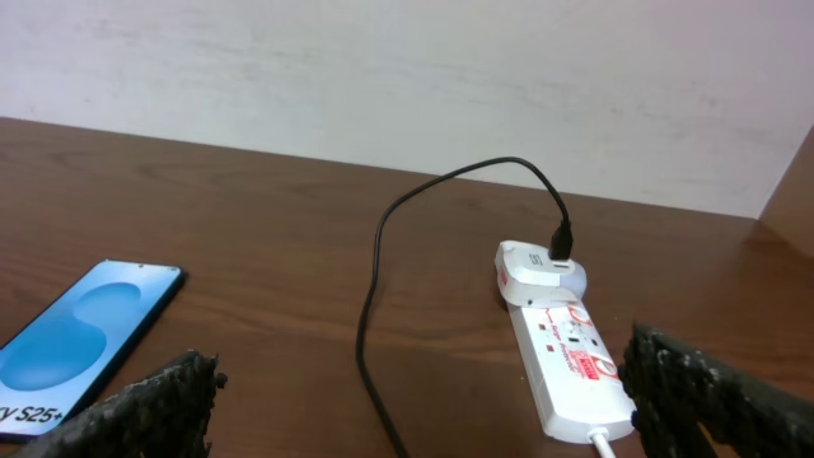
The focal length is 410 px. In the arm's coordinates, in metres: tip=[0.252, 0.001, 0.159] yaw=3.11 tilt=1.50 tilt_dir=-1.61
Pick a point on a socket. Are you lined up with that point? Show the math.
Socket: at (574, 363)
Going straight down, the gripper lands: below the image
Gap right in the image: about 0.142 m
Gap up in the image: about 0.150 m
Image right, in the arm's axes = (cos(yaw), sin(yaw)) = (cos(3.11), sin(3.11)) = (-1.000, 0.032)
Image up, in the arm's axes = (-sin(yaw), cos(yaw)) = (-0.032, -1.000)
Move = gap right * image right + gap up * image up = 0.142 * (-1.000, 0.032) + 0.150 * (-0.032, -1.000) = (-0.147, -0.145) m
Goal = tip + move = (0.252, 0.001) + (-0.147, -0.145) = (0.105, -0.144) m
Distance to move = sqrt((-0.147)^2 + (-0.145)^2) = 0.206 m
Lined up (within 0.02 m)? 0.206 >= 0.02, so no
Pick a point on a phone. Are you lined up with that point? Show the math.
Phone: at (88, 332)
Going straight down, the gripper lands: below the image
Gap right in the image: about -0.205 m
Gap up in the image: about 0.150 m
Image right, in the arm's axes = (cos(yaw), sin(yaw)) = (cos(3.11), sin(3.11)) = (-1.000, 0.032)
Image up, in the arm's axes = (-sin(yaw), cos(yaw)) = (-0.032, -1.000)
Move = gap right * image right + gap up * image up = -0.205 * (-1.000, 0.032) + 0.150 * (-0.032, -1.000) = (0.200, -0.157) m
Goal = tip + move = (0.252, 0.001) + (0.200, -0.157) = (0.452, -0.156) m
Distance to move = sqrt(0.200^2 + (-0.157)^2) = 0.254 m
Lined up (within 0.02 m)? 0.254 >= 0.02, so no
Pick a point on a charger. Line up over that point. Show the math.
Charger: at (373, 280)
Going straight down, the gripper lands: below the image
Gap right in the image: about -0.009 m
Gap up in the image: about 0.250 m
Image right, in the arm's axes = (cos(yaw), sin(yaw)) = (cos(3.11), sin(3.11)) = (-1.000, 0.032)
Image up, in the arm's axes = (-sin(yaw), cos(yaw)) = (-0.032, -1.000)
Move = gap right * image right + gap up * image up = -0.009 * (-1.000, 0.032) + 0.250 * (-0.032, -1.000) = (0.001, -0.250) m
Goal = tip + move = (0.252, 0.001) + (0.001, -0.250) = (0.253, -0.249) m
Distance to move = sqrt(0.001^2 + (-0.250)^2) = 0.250 m
Lined up before moving (within 0.02 m)? 0.250 >= 0.02, so no
